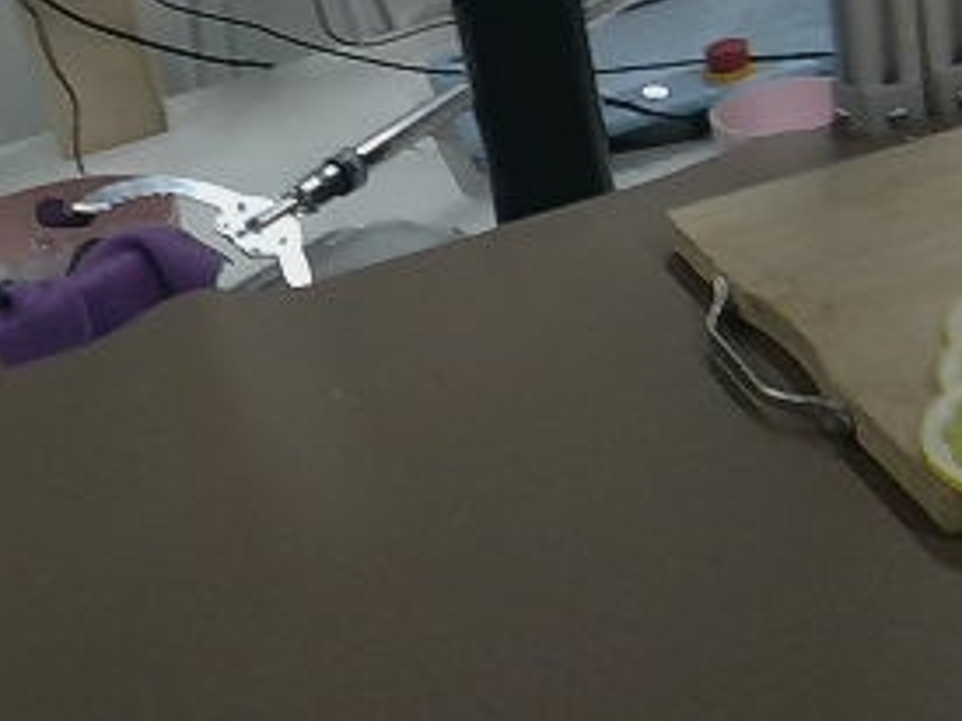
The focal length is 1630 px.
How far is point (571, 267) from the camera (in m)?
0.615
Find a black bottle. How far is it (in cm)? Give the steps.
Pixel: (519, 8)
Endpoints: (467, 57), (587, 33)
Apparent size = sqrt((587 - 467)^2 + (57 - 33)^2) = 122 px
Actual size: about 5.8 cm
Depth = focal length * actual size / apparent size = 1630 * 5.8 / 122 = 77.5 cm
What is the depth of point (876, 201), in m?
0.591
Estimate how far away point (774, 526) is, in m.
0.464
